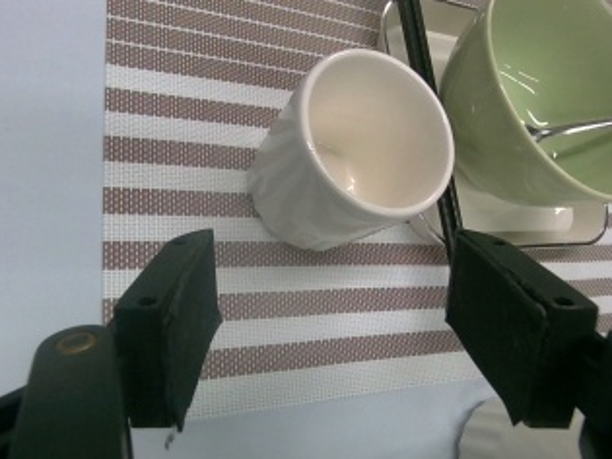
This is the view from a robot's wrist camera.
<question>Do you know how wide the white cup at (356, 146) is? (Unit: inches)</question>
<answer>2.3 inches.</answer>
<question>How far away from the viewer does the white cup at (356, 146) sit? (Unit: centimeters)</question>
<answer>20.1 centimeters.</answer>
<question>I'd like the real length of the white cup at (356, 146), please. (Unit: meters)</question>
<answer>0.084 meters.</answer>
